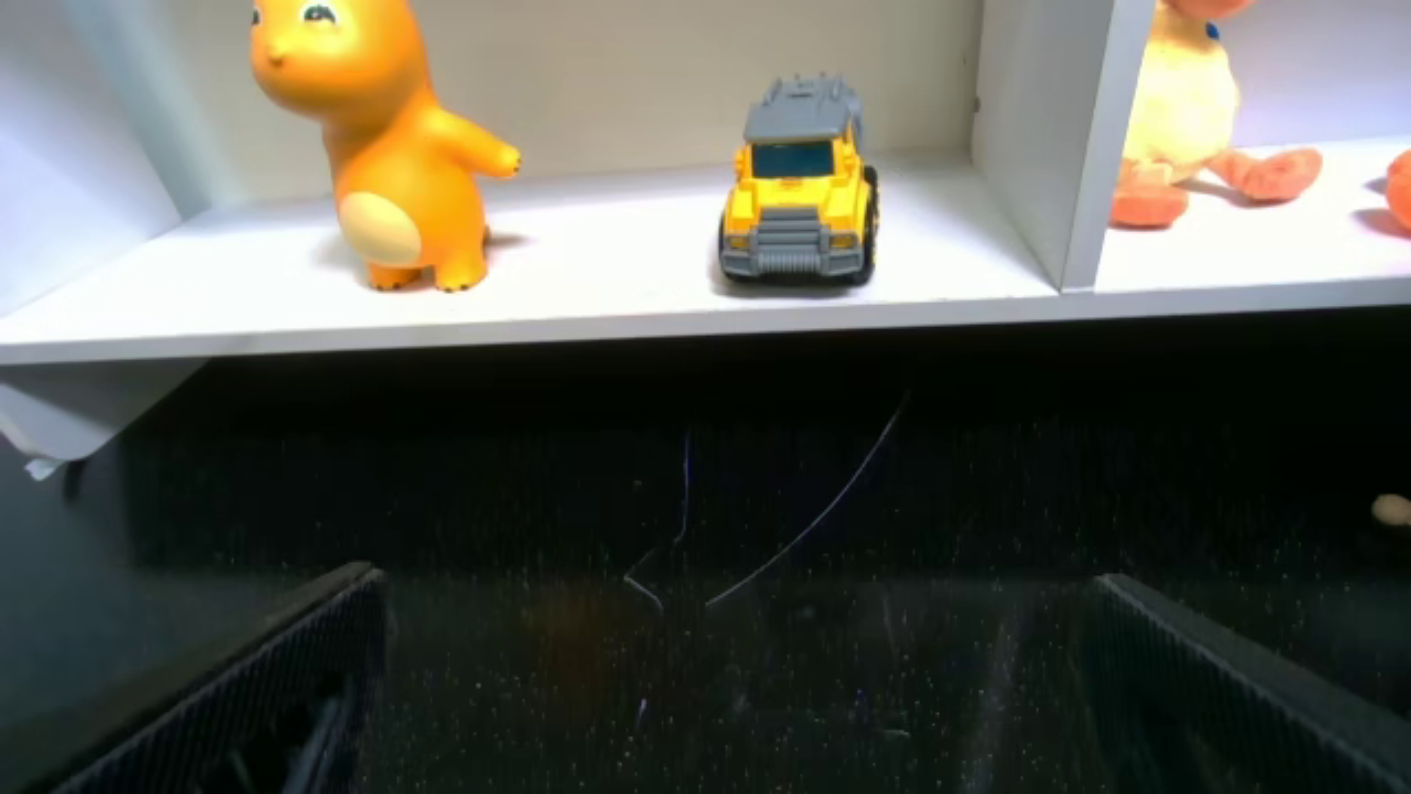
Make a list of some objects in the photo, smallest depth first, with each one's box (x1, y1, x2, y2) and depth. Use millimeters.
- yellow toy truck: [719, 77, 877, 285], 290 mm
- beige round object: [1371, 494, 1411, 527], 295 mm
- yellow plush duck: [1111, 0, 1323, 227], 302 mm
- orange dinosaur toy: [251, 0, 520, 291], 319 mm
- beige round object: [337, 192, 421, 267], 321 mm

